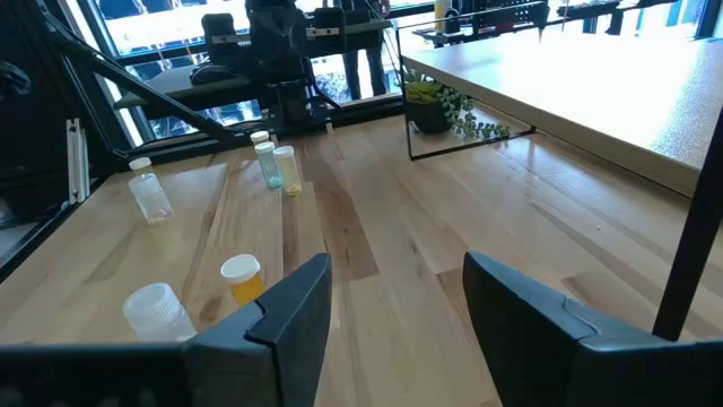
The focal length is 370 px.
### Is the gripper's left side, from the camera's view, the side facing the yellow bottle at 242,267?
Yes.

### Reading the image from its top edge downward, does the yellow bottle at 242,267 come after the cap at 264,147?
Yes.

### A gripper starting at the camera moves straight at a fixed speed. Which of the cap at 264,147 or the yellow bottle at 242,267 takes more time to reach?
The cap.

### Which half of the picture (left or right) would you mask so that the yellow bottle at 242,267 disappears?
Left.

